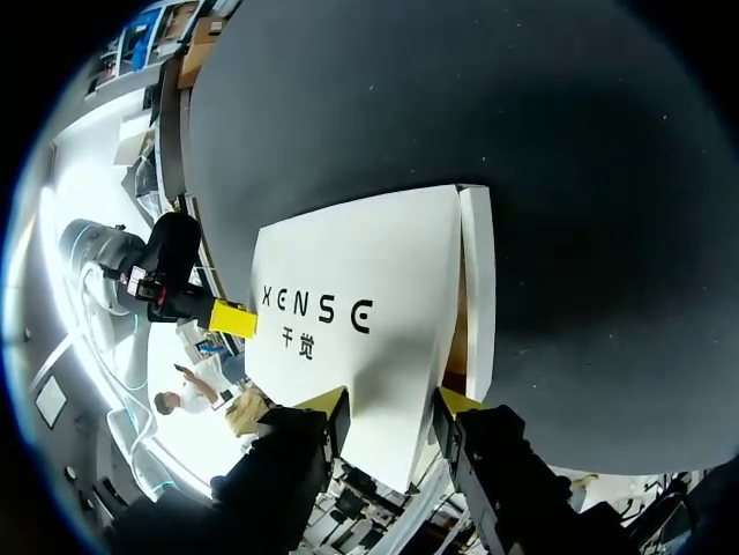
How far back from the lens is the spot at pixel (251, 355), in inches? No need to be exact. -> 10 inches.
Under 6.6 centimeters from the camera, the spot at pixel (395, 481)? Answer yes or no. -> No.
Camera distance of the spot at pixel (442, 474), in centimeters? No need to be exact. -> 77 centimeters.
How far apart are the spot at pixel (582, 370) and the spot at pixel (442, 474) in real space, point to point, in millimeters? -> 942 millimeters.
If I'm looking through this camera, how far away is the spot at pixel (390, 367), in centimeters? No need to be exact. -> 12 centimeters.
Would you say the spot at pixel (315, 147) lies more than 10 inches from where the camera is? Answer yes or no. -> No.
